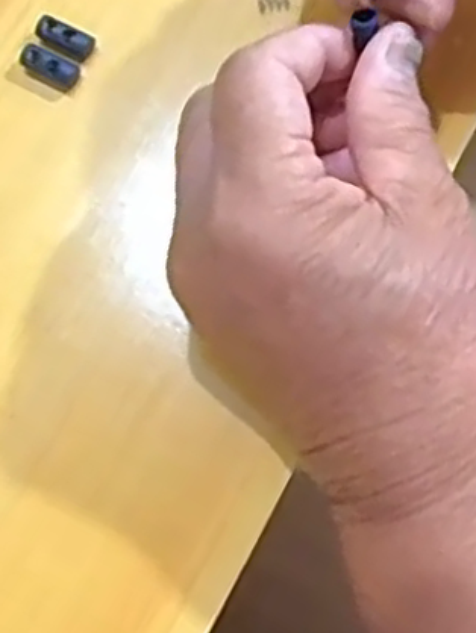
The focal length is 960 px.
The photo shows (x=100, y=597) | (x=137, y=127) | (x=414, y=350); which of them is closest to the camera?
(x=414, y=350)

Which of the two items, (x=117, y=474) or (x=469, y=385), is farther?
(x=117, y=474)

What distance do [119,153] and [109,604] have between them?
5.22 inches

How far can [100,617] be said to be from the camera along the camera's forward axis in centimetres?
27.6

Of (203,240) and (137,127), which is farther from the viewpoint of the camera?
(137,127)

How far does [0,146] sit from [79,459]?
0.331 ft

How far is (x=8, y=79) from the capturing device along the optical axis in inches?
12.10

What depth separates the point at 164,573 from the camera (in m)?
0.276

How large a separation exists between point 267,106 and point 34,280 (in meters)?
0.103

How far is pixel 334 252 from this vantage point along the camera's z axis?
0.719 ft

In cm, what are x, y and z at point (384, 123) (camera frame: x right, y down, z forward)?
(3.8, -5.0, 24.3)

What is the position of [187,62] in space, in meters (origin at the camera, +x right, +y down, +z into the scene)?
(-0.017, -0.083, 0.309)

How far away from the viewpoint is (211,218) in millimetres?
225

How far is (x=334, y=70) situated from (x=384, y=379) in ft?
0.296

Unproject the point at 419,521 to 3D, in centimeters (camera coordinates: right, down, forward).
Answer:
(4.2, 4.7, 22.9)

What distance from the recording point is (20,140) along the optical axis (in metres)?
0.305

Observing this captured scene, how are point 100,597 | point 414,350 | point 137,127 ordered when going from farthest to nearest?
point 137,127 > point 100,597 > point 414,350

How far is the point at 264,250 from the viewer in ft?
0.720

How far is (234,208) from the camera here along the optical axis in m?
0.221

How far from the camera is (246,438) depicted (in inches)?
11.39

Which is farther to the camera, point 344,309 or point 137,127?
point 137,127

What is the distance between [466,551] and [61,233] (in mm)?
153

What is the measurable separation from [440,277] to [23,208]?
139 millimetres
